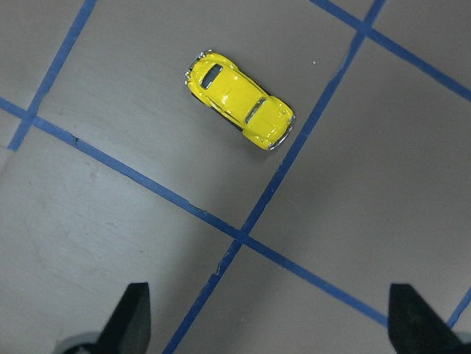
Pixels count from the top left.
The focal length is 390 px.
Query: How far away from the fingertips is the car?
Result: The car is located 9 inches from the end effector's fingertips.
